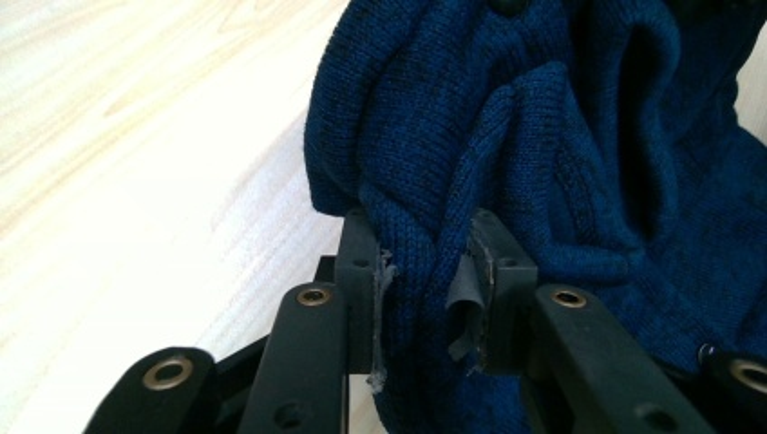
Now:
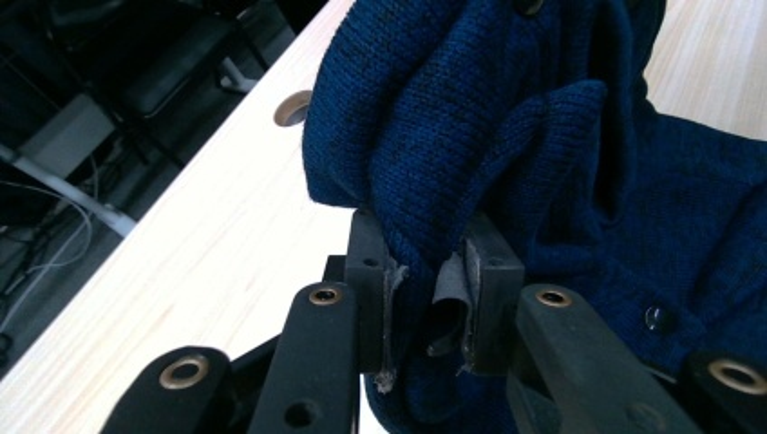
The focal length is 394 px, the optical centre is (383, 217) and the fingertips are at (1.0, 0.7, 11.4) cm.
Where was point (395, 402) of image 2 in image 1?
[500, 323]
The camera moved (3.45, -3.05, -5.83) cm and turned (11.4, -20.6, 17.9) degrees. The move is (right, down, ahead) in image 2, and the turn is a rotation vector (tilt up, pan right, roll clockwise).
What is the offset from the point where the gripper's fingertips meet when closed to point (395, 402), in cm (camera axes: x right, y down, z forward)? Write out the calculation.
In image 1: (500, 323)
Lens distortion: small
Without the rotation = (500, 323) rotated by (-11.4, 20.6, -17.9) degrees = (751, 366)
Parallax in x = 751 - 395 = 356 px
Pixels from centre = 751 - 383 = 368 px
Depth = (focal length × move right - pixels from centre × move ahead) / parallax = (394 × 3.45 - 368 × (-5.83)) / 356 = (1359.3 - (-2145.44)) / 356 = 3504.74 / 356 = 9.8 cm
Right of the camera = (x - centre x) × depth / focal length = (395 - 383) × 9.8 / 394 = 0.3 cm
Down from the camera = (y - centre y) × depth / focal length = (402 - 217) × 9.8 / 394 = 4.6 cm
From the fingertips = (right, down, depth) - fingertips = (0.3, 4.6, 9.8) - (1.0, 0.7, 11.4) = (-0.7, 3.9, -1.6) cm
Would closing now pinch that exact spot? no
